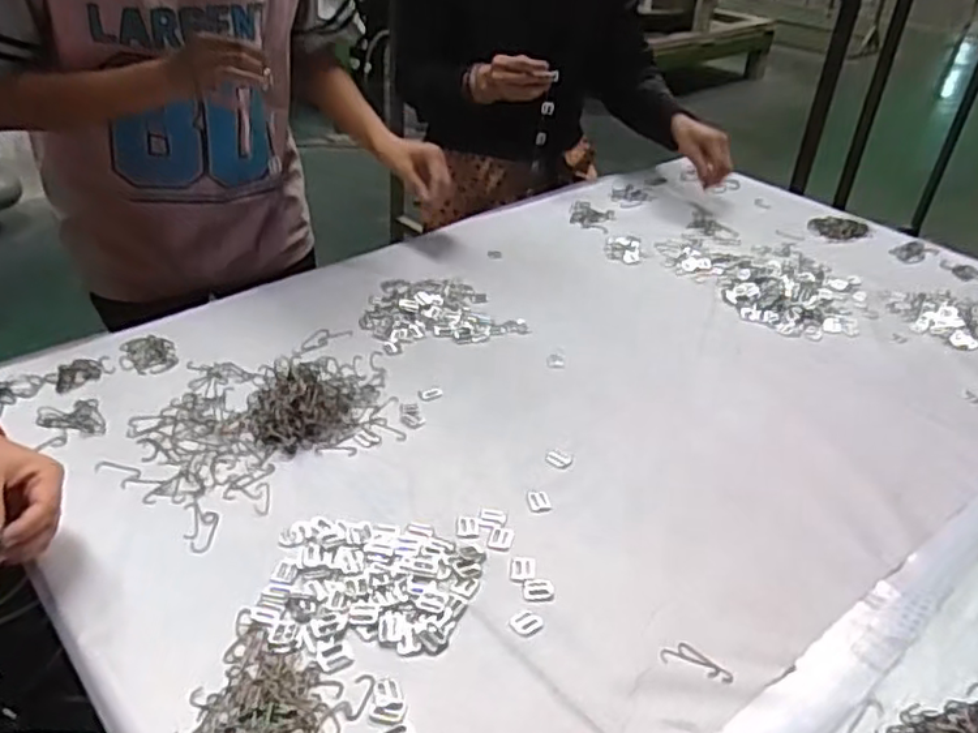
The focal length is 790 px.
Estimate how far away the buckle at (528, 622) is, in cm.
58.5
